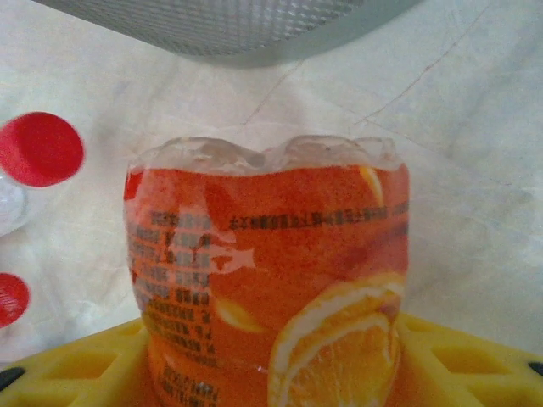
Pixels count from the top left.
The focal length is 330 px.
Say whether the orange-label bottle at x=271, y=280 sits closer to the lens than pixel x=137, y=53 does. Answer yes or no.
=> yes
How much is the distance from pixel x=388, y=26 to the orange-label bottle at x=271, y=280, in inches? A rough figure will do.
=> 4 in
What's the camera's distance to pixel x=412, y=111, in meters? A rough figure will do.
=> 0.10 m
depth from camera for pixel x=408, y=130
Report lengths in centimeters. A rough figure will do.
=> 10 cm
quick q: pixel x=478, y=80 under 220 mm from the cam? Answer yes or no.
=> yes
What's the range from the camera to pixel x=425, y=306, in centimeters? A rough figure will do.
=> 10 cm
